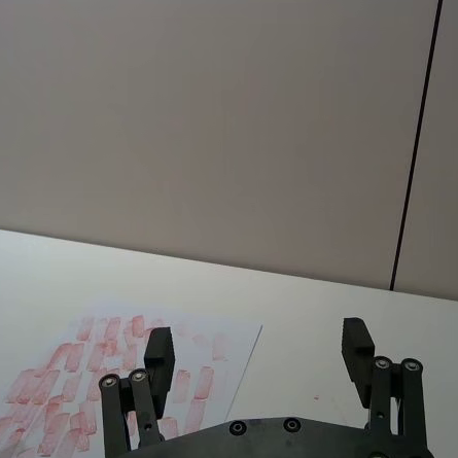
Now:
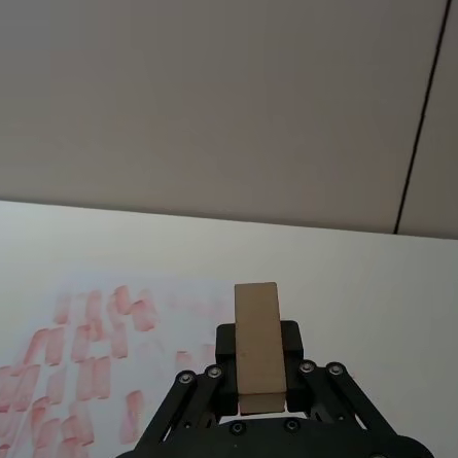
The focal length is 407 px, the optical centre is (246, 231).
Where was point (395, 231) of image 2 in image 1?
[391, 287]
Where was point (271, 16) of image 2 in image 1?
[278, 102]
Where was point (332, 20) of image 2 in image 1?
[327, 105]
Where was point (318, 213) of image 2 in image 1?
[319, 268]
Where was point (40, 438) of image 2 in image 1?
[51, 426]
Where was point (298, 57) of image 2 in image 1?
[300, 133]
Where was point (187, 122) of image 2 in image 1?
[208, 183]
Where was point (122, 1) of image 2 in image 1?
[164, 88]
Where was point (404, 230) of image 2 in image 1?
[399, 287]
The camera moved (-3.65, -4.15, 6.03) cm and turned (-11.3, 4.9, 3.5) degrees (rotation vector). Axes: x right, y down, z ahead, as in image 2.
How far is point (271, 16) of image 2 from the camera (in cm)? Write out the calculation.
Same point in image 1: (278, 102)
Lens distortion: small
With the camera's turn undone = (278, 102) rotated by (11.3, -4.9, -3.5) degrees = (233, 6)
Parallax in x = 233 - 271 = -38 px
Pixels from centre = 233 - 246 = -13 px
Depth = (focal length * move right - pixels from centre * move ahead) / parallax = (407 * (-3.65) - (-13) * 6.03) / (-38) = (-1485.55 - (-78.39)) / (-38) = -1407.16 / (-38) = 37.0 cm
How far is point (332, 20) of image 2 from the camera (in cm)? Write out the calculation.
Same point in image 1: (327, 105)
Lens distortion: small
With the camera's turn undone = (327, 105) rotated by (11.3, -4.9, -3.5) degrees = (286, 8)
Parallax in x = 286 - 332 = -46 px
Pixels from centre = 286 - 246 = 40 px
Depth = (focal length * move right - pixels from centre * move ahead) / parallax = (407 * (-3.65) - 40 * 6.03) / (-46) = (-1485.55 - 241.2) / (-46) = -1726.75 / (-46) = 37.5 cm
